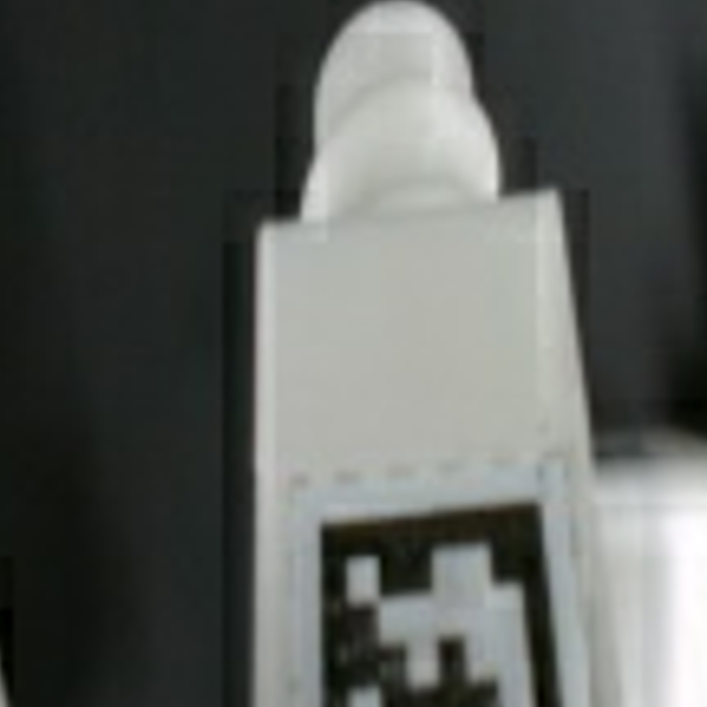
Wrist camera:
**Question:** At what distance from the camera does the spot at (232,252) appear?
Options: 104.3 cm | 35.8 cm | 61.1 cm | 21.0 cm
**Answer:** 21.0 cm

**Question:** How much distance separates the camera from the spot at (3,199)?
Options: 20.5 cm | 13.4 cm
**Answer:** 20.5 cm

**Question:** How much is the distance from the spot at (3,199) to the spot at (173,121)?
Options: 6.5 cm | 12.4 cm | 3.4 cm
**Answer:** 3.4 cm

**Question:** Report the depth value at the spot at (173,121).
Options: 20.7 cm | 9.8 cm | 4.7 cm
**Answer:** 20.7 cm

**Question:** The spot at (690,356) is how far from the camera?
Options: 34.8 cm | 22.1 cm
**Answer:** 22.1 cm

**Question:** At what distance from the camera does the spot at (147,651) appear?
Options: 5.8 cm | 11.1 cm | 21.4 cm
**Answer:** 21.4 cm

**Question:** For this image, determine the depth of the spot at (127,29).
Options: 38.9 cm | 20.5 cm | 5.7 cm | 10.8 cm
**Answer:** 20.5 cm

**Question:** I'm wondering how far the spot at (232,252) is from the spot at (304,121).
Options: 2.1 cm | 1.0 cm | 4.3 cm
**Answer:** 2.1 cm

